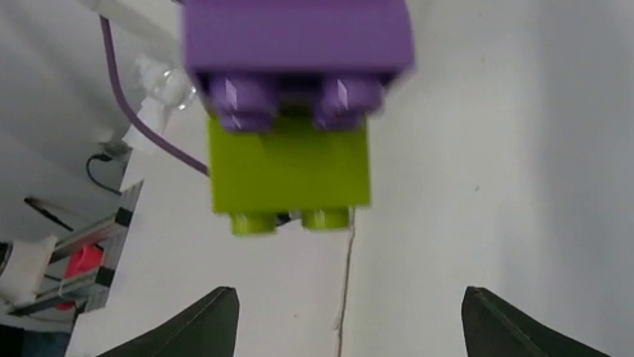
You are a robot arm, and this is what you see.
the green brick at (299, 168) offset from gripper (L/R) (inches; positive means left): 0.3
measured fingertip distance to the purple lego at (267, 44) (inches): 3.7
